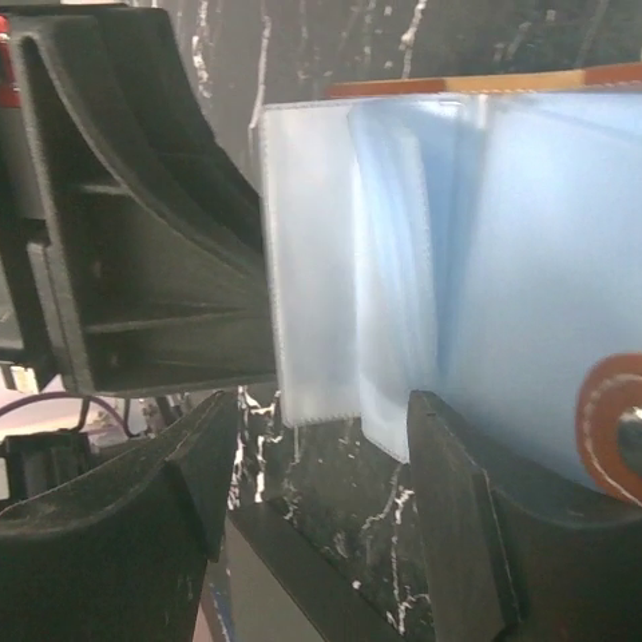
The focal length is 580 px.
The side offset from the fingertips to the wallet at pixel (613, 261) works out to 58 millimeters right.
